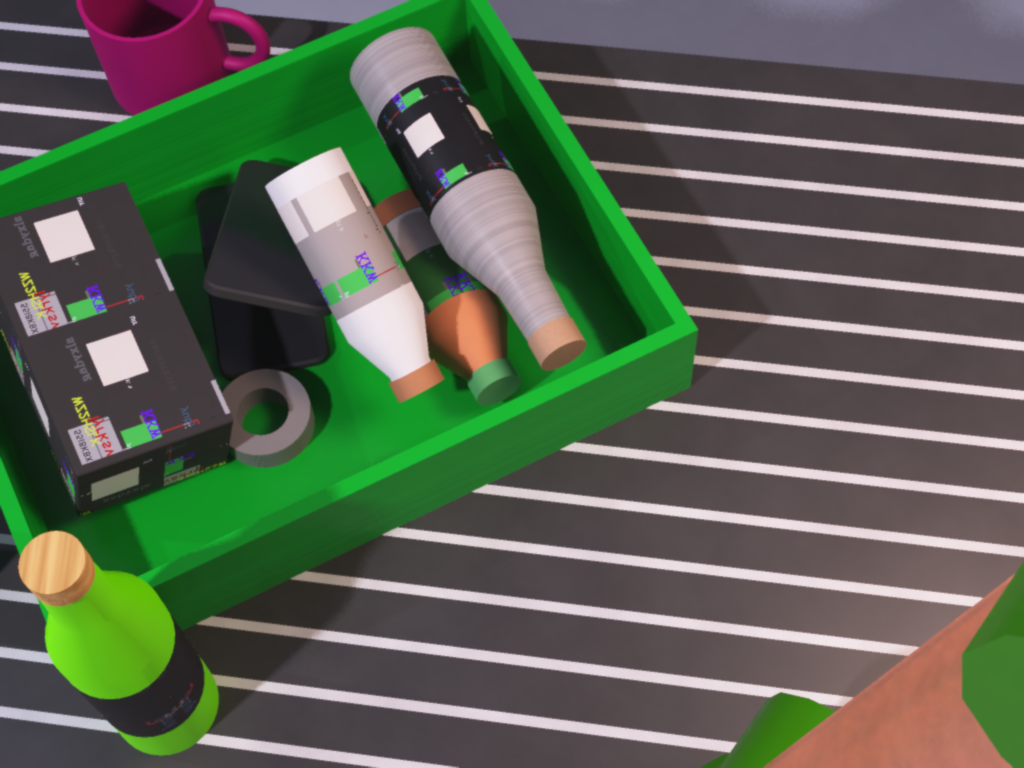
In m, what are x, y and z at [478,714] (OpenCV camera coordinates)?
(-0.019, 0.188, 0.938)

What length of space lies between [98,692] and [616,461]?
343 mm

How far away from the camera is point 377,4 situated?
228.8 centimetres

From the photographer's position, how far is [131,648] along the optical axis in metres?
0.802

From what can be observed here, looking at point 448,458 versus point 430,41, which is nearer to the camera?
point 448,458

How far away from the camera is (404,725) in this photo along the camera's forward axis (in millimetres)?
936

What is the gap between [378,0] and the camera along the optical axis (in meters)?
2.291

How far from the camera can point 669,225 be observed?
1.079 metres

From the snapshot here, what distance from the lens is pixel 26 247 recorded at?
967mm

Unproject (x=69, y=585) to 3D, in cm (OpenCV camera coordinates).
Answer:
(-19.7, 9.0, 73.5)

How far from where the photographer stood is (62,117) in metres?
1.136

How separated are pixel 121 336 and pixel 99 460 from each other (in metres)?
0.078

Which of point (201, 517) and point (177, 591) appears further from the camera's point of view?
point (201, 517)

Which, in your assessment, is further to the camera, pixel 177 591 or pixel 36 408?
pixel 36 408

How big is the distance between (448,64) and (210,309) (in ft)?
0.717

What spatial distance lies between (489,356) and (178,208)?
0.253m

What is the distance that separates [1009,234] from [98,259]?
1.884ft

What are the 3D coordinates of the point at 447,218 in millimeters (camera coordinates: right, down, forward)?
(-38, -98, 976)

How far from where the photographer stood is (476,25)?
42.80 inches

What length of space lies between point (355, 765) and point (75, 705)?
0.548 ft

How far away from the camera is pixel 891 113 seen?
1.112 meters
